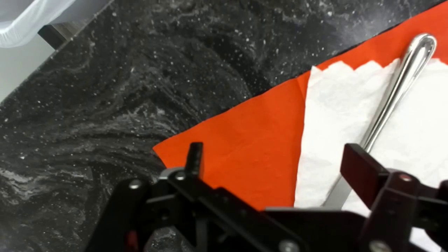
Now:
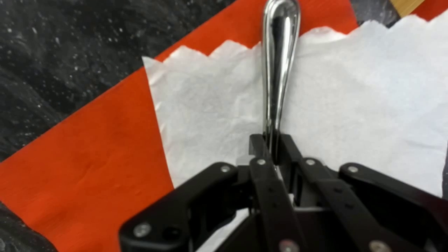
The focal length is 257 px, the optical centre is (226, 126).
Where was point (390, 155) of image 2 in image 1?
out of view
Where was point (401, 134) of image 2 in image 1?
out of view
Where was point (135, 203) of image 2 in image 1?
[263, 175]
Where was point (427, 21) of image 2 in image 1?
out of view
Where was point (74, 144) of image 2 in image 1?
[235, 125]
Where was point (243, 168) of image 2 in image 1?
on the gripper
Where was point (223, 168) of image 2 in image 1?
on the gripper
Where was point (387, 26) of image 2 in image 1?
out of view
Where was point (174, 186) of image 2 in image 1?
[295, 164]
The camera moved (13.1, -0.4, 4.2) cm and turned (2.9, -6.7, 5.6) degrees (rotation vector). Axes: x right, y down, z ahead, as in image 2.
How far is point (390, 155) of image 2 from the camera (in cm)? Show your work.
Same point in image 1: out of view, so can't triangulate
Depth ≈ 18.3 cm
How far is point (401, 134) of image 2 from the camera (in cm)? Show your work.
Same point in image 1: out of view, so can't triangulate
Depth ≈ 17.8 cm
